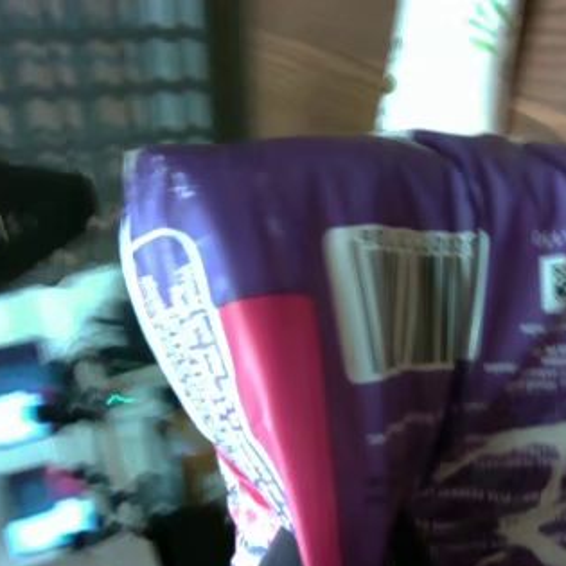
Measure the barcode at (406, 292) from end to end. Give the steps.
Physical size ≈ 2.0 cm
Opposite edges: (406, 230), (406, 369)
Apparent size = 369 - 230 = 139 px
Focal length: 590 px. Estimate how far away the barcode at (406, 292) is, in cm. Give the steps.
Depth = focal length · physical size / apparent size = 590 · 2.0 / 139 = 8.5 cm
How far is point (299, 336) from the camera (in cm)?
7.5
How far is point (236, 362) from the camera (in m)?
0.07
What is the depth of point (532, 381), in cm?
9.6
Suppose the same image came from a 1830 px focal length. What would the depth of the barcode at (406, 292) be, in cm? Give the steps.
Depth = focal length · physical size / apparent size = 1830 · 2.0 / 139 = 26.3 cm
